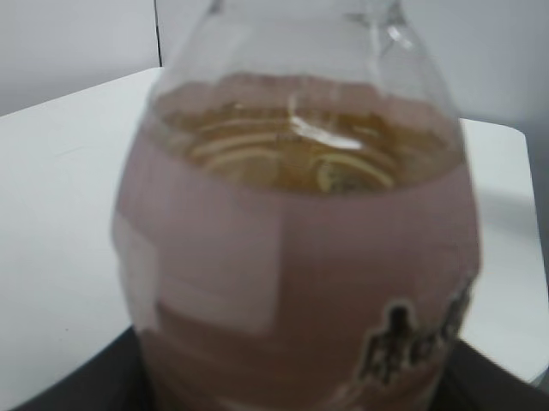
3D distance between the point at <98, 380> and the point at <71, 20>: 0.519 m
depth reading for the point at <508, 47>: 0.399 m
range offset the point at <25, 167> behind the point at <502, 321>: 0.110 m
